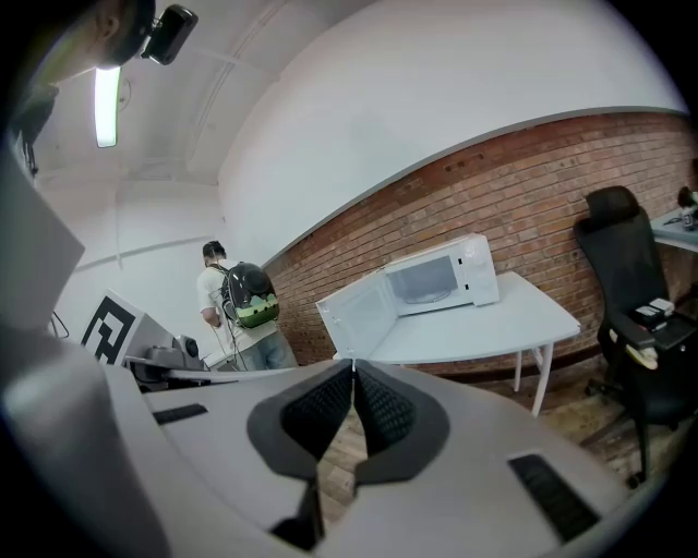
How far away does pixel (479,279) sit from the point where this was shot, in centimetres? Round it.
50 centimetres

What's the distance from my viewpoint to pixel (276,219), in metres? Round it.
1.33 metres

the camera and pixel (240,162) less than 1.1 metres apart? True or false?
false

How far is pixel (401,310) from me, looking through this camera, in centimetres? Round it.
74 centimetres

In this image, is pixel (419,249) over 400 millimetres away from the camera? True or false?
true

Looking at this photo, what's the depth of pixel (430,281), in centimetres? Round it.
85 centimetres

